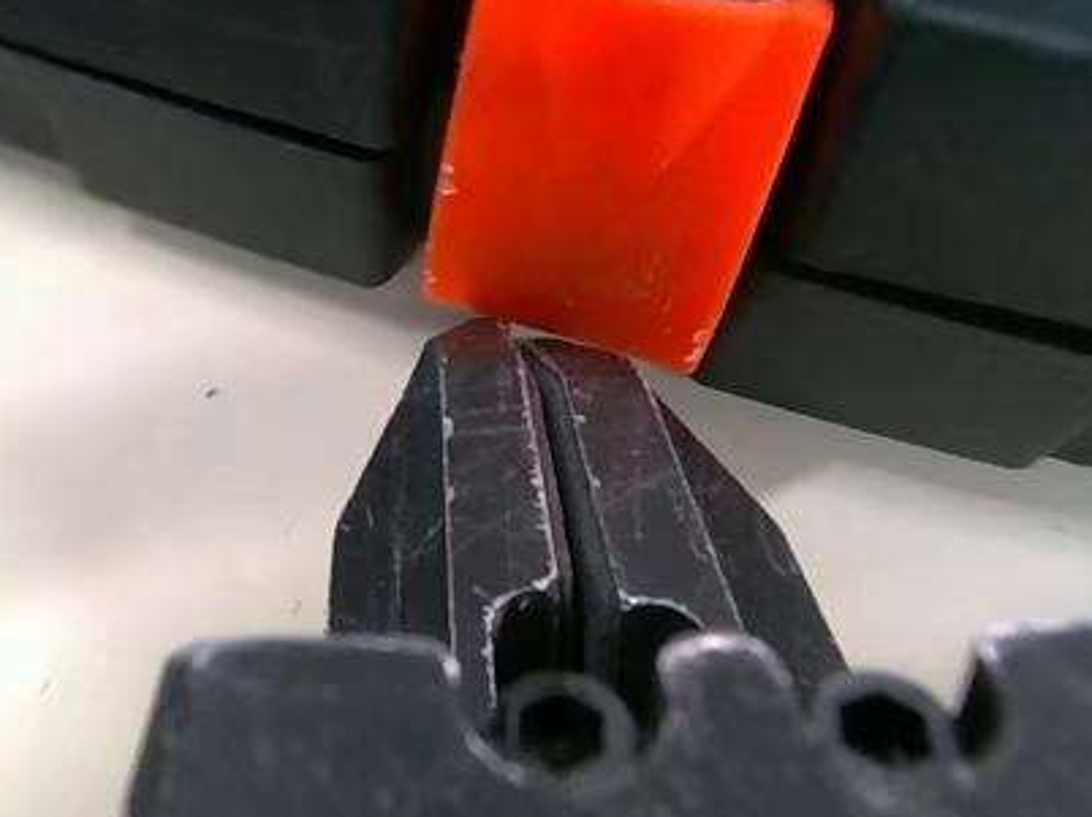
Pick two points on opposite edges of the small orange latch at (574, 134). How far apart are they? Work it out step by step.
Real size ≈ 2.7 cm
Opposite edges: (452, 104), (774, 183)
Size in the image = √((774 − 452)² + (183 − 104)²) = 332 px
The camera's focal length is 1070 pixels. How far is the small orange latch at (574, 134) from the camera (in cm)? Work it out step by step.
Depth = focal length × real size / size in the image = 1070 × 2.7 / 332 = 8.7 cm
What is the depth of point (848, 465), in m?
0.115
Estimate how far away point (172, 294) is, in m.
0.122
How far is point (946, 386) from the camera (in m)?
0.106
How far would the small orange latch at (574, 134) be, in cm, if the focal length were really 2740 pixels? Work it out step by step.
Depth = focal length × real size / size in the image = 2740 × 2.7 / 332 = 22.3 cm
